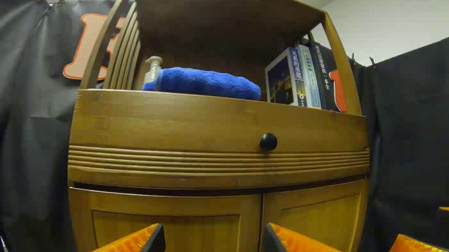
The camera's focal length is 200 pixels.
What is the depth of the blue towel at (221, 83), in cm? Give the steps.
Actual size ~ 16.2 cm
Opposite edges: (156, 78), (259, 87)
Size in the image = sqrt((259 - 156)**2 + (87 - 78)**2) = 103 px
Depth = focal length * actual size / size in the image = 200 * 16.2 / 103 = 31.5 cm
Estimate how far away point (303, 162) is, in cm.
28.1
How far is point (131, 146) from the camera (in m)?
0.228
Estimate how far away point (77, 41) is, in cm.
55.2
